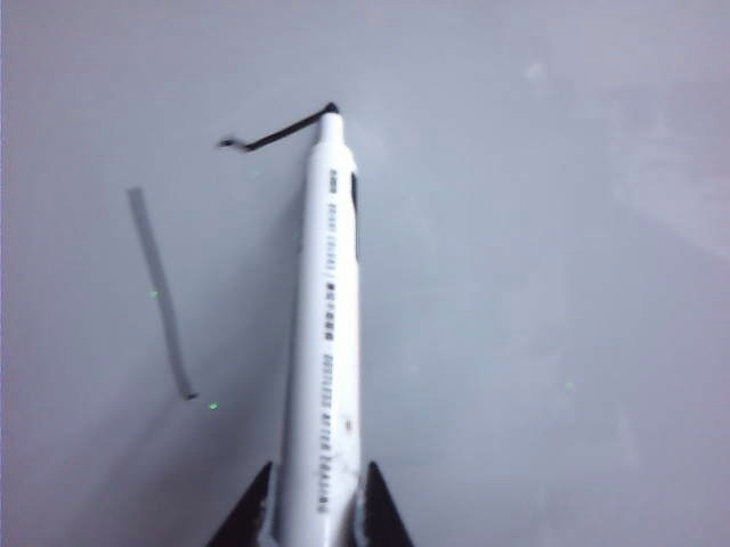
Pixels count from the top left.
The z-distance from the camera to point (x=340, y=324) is 0.10 m.
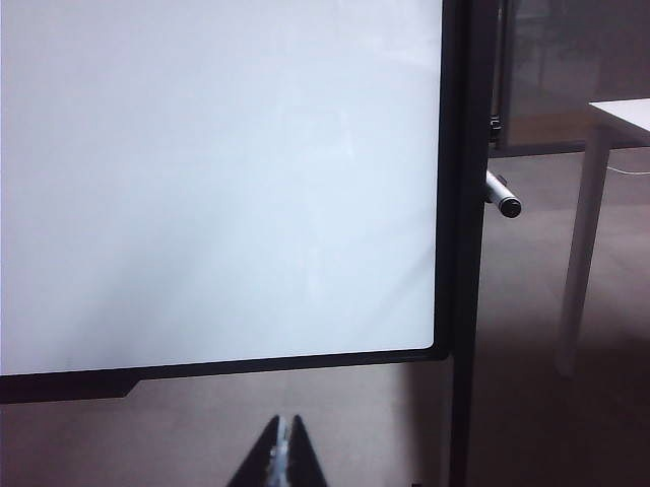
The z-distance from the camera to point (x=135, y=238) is 0.42 m.
